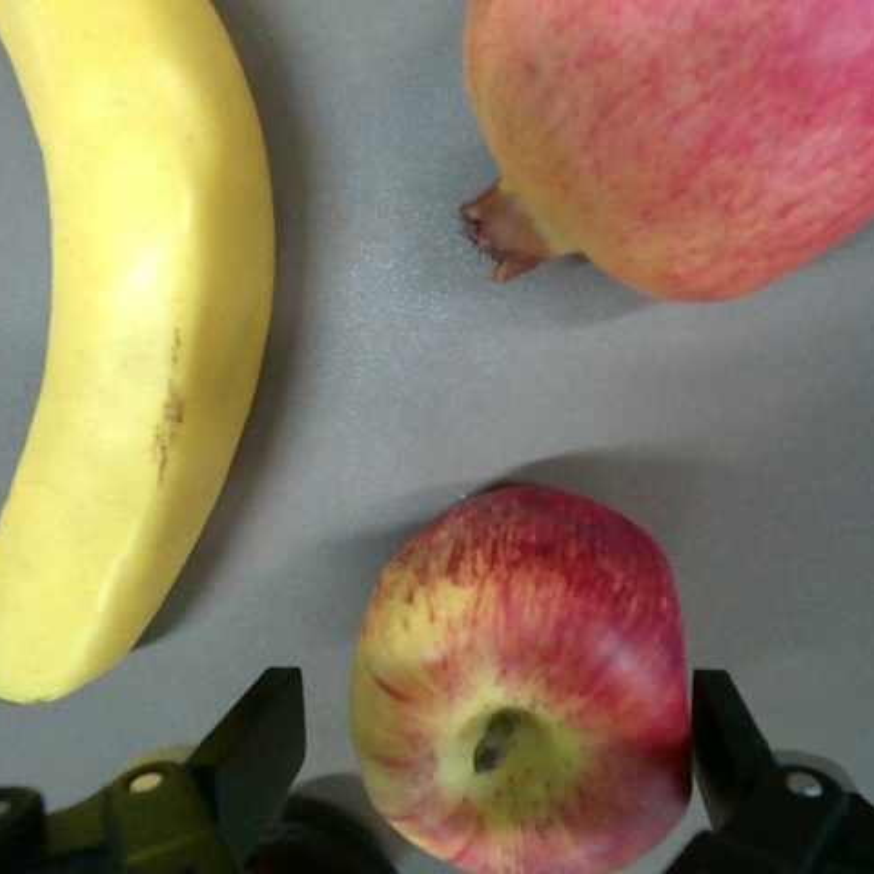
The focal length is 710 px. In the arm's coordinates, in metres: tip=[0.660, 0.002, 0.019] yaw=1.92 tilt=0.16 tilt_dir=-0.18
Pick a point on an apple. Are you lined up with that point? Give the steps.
Apple: at (521, 700)
Spot straight below the gripper: (496, 711)
Gap right in the image ≈ 0.010 m
Gap up in the image ≈ 0.028 m
Image right, in the arm's axes = (cos(yaw), sin(yaw)) = (cos(1.92), sin(1.92)) = (-0.342, 0.940)
Image up, in the arm's axes = (-sin(yaw), cos(yaw)) = (-0.940, -0.342)
Move = gap right × image right + gap up × image up = 0.010 × (-0.342, 0.940) + 0.028 × (-0.940, -0.342) = (-0.030, 0.000) m
Goal = tip + move = (0.660, 0.002) + (-0.030, 0.000) = (0.630, 0.002) m
Distance to move = √((-0.030)² + 0.000²) = 0.030 m
Lined up (within 0.02 m)? 0.030 ≥ 0.02, so no
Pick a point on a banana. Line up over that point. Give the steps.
Banana: at (137, 95)
Spot straight below the gripper: (496, 711)
Gap right in the image ≈ -0.058 m
Gap up in the image ≈ 0.132 m
Image right, in the arm's axes = (cos(yaw), sin(yaw)) = (cos(1.92), sin(1.92)) = (-0.342, 0.940)
Image up, in the arm's axes = (-sin(yaw), cos(yaw)) = (-0.940, -0.342)
Move = gap right × image right + gap up × image up = -0.058 × (-0.342, 0.940) + 0.132 × (-0.940, -0.342) = (-0.104, -0.100) m
Goal = tip + move = (0.660, 0.002) + (-0.104, -0.100) = (0.556, -0.098) m
Distance to move = √((-0.104)² + (-0.100)²) = 0.144 m
Already lined up (within 0.02 m)? 0.144 ≥ 0.02, so no
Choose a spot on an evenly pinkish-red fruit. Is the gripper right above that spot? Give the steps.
Evenly pinkish-red fruit: at (694, 144)
Spot straight below the gripper: (496, 711)
Gap right in the image ≈ 0.036 m
Gap up in the image ≈ 0.114 m
Image right, in the arm's axes = (cos(yaw), sin(yaw)) = (cos(1.92), sin(1.92)) = (-0.342, 0.940)
Image up, in the arm's axes = (-sin(yaw), cos(yaw)) = (-0.940, -0.342)
Move = gap right × image right + gap up × image up = 0.036 × (-0.342, 0.940) + 0.114 × (-0.940, -0.342) = (-0.119, -0.005) m
Goal = tip + move = (0.660, 0.002) + (-0.119, -0.005) = (0.541, -0.003) m
Distance to move = √((-0.119)² + (-0.005)²) = 0.119 m
Lined up (within 0.02 m)? 0.119 ≥ 0.02, so no
